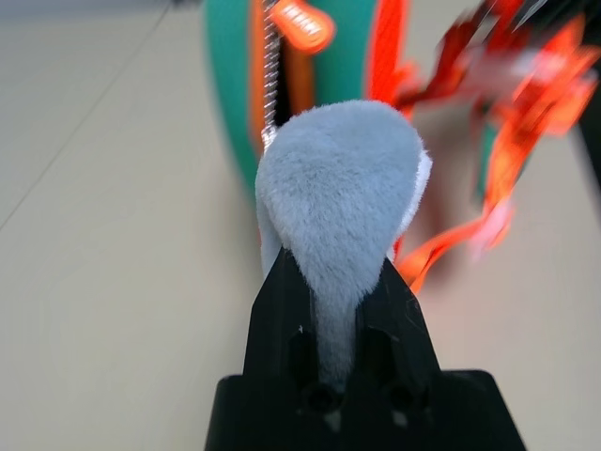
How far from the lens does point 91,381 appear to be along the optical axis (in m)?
0.280

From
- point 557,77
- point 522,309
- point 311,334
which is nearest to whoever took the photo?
point 311,334

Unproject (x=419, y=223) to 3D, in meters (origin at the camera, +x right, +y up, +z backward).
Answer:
(0.106, 0.004, -0.332)

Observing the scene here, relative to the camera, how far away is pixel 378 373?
0.083 meters

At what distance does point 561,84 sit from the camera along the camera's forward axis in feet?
0.629

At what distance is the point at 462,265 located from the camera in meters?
0.301

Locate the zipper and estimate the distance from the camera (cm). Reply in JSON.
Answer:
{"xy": [271, 85], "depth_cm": 16.8}

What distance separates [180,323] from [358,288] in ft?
0.798

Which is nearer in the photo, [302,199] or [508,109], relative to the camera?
[302,199]

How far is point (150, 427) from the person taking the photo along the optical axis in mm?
257

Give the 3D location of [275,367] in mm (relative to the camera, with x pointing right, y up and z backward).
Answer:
(-5, -28, -73)

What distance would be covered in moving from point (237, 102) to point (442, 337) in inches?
8.44

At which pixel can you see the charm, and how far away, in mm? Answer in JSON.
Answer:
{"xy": [338, 189], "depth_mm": 101}

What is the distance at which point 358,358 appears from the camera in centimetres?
8.9

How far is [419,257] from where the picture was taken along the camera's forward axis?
0.790ft

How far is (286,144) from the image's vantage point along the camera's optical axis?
0.110m

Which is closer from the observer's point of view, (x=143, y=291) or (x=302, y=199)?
(x=302, y=199)

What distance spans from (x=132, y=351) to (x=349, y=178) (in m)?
0.263

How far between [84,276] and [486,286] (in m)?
0.346
